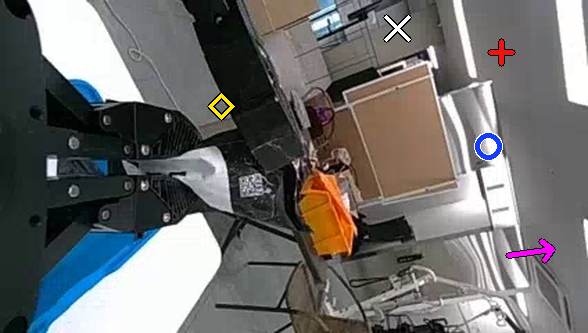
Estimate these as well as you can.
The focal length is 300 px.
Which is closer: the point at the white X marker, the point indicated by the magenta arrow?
point indicated by the magenta arrow
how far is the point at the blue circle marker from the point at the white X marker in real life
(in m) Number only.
2.62
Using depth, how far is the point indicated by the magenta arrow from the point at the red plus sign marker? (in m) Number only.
2.35
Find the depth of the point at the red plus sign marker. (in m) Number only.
3.25
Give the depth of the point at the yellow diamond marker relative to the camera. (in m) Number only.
2.60
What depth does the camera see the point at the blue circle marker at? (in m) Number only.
3.72
